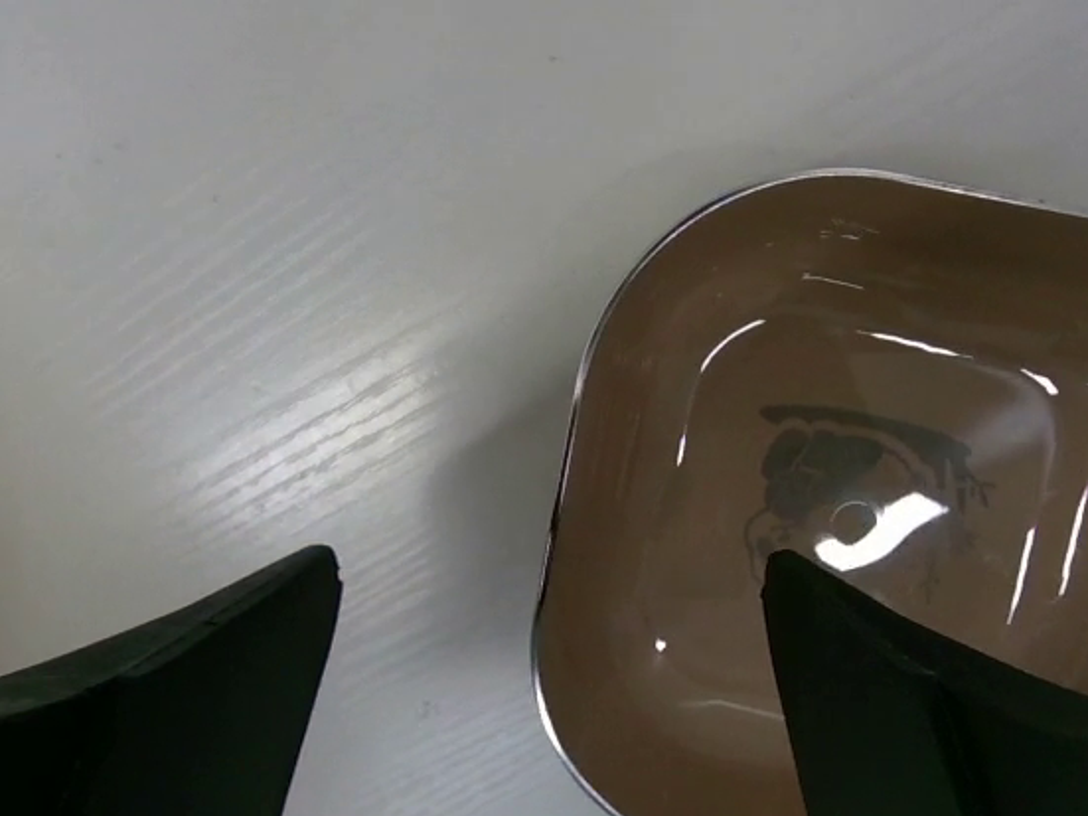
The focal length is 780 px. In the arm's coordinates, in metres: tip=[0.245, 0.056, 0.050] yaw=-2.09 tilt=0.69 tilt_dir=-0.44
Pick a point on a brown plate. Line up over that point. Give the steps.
Brown plate: at (913, 384)
Going straight down, the gripper lands at: (558, 538)
Offset right in the picture ≈ 0.079 m
Offset up in the picture ≈ 0.033 m
Picture right, in the arm's axes = (cos(yaw), sin(yaw)) = (cos(-2.09), sin(-2.09)) = (-0.496, -0.868)
Picture up, in the arm's axes = (-sin(yaw), cos(yaw)) = (0.868, -0.496)
Move = offset right × picture right + offset up × picture up = 0.079 × (-0.496, -0.868) + 0.033 × (0.868, -0.496) = (-0.011, -0.085) m
Target = tip + move = (0.245, 0.056) + (-0.011, -0.085) = (0.234, -0.029) m
Length of the move = √((-0.011)² + (-0.085)²) = 0.086 m
Lined up already (within 0.02 m)? 0.086 ≥ 0.02, so no
